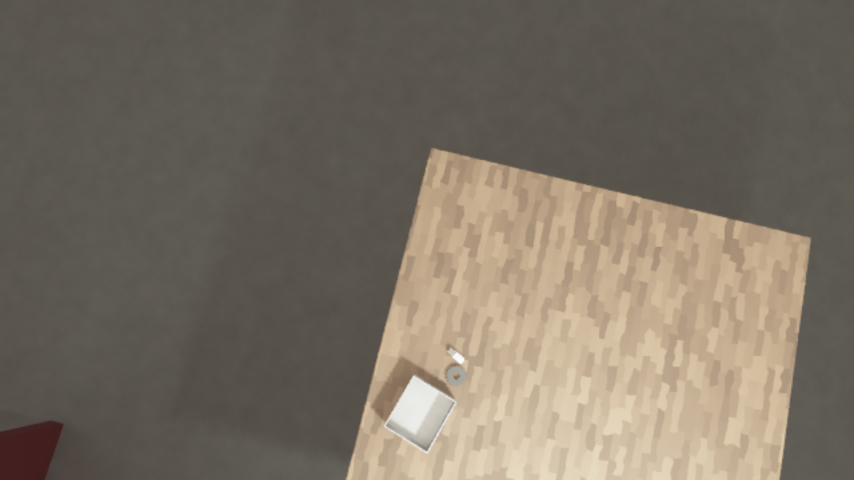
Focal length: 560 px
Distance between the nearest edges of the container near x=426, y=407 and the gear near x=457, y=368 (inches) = 0.8 inches
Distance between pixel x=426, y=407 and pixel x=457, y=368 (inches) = 3.8 inches
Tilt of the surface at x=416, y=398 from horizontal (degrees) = 0 deg
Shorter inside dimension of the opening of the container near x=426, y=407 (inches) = 3.6 inches
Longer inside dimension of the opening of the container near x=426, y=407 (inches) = 4.2 inches
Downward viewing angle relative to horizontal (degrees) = 80 deg
